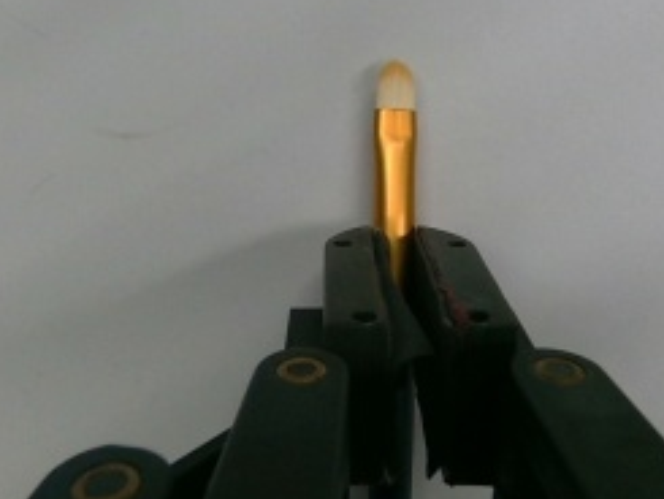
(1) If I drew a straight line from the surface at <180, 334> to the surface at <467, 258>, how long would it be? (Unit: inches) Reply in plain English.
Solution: They're about 2.2 inches apart.
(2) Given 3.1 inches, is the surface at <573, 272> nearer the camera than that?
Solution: No.
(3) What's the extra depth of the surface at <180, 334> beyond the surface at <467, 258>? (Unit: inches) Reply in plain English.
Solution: The surface at <180, 334> is farther by 1.0 inches.
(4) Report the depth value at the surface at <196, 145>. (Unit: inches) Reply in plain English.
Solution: I'd estimate 4.3 inches.
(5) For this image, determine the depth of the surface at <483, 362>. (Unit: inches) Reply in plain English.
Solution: It's about 2.9 inches away.
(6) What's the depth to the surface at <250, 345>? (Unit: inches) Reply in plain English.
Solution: Somewhere near 4.3 inches.
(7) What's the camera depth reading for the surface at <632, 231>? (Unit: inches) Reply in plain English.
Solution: About 4.3 inches from the camera.
